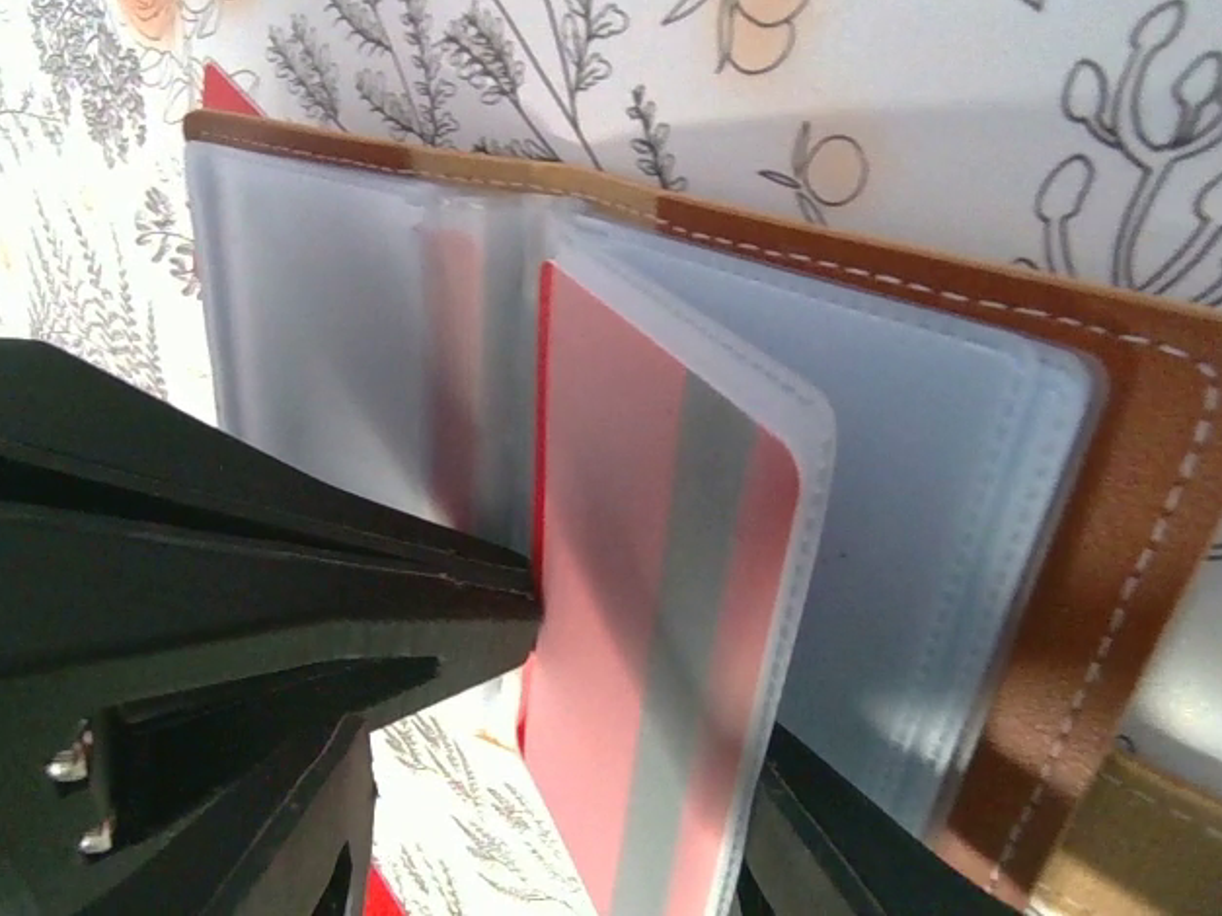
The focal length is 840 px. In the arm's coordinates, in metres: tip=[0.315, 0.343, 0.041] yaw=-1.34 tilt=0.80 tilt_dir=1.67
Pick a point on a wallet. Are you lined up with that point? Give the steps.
Wallet: at (854, 458)
Going straight down, the gripper lands at: (619, 708)
Gap right in the picture: about 0.022 m
Gap up in the picture: about 0.036 m
Picture right, in the arm's axes = (cos(yaw), sin(yaw)) = (cos(-1.34), sin(-1.34)) = (0.229, -0.973)
Picture up, in the arm's axes = (-sin(yaw), cos(yaw)) = (0.973, 0.229)
Move = gap right * picture right + gap up * picture up = 0.022 * (0.229, -0.973) + 0.036 * (0.973, 0.229) = (0.040, -0.013) m
Target = tip + move = (0.315, 0.343) + (0.040, -0.013) = (0.355, 0.330) m
Length of the move = sqrt(0.040^2 + (-0.013)^2) = 0.042 m
Lined up (within 0.02 m)? 0.042 >= 0.02, so no
